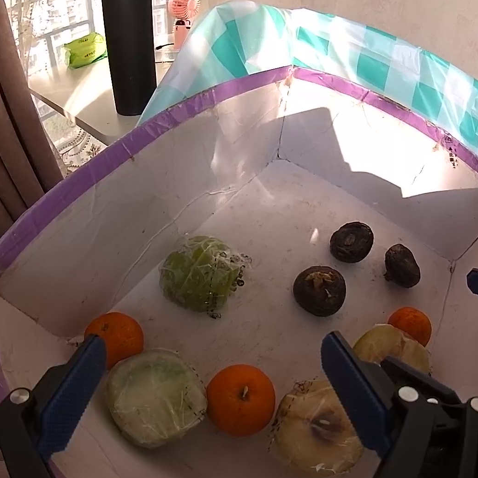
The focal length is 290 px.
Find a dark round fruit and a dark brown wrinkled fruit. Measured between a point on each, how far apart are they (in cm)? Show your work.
Dark round fruit: at (320, 290), depth ≈ 19.8 cm
Dark brown wrinkled fruit: at (402, 269), depth ≈ 20.2 cm
Gap in the image plane ≈ 8.1 cm
Depth gap = 20.2 - 19.8 = 0.4 cm
Straight-line distance = sqrt(gap in the image plane^2 + depth gap^2) = sqrt(8.1^2 + 0.4^2) = 8.1 cm
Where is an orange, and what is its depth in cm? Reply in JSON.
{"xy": [241, 394], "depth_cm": 14.5}
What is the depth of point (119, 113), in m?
0.360
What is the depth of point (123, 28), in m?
0.254
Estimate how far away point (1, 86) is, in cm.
37.8
